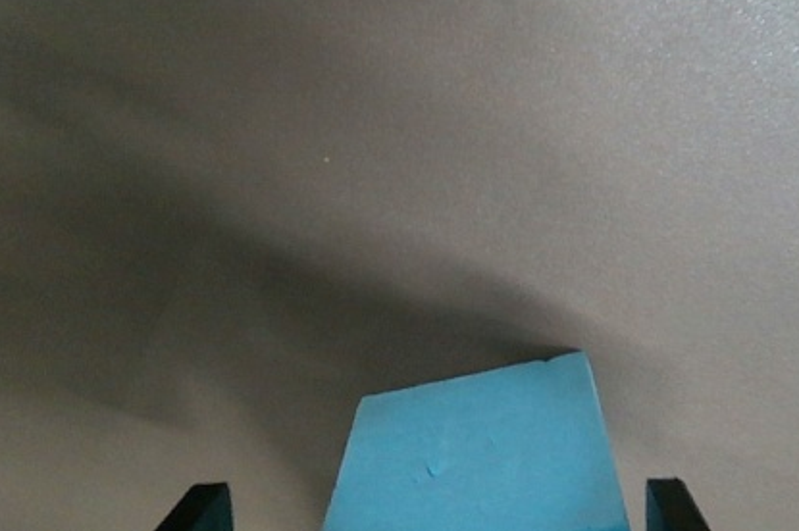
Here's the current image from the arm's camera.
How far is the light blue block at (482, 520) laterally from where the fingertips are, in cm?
right by 0.9 cm
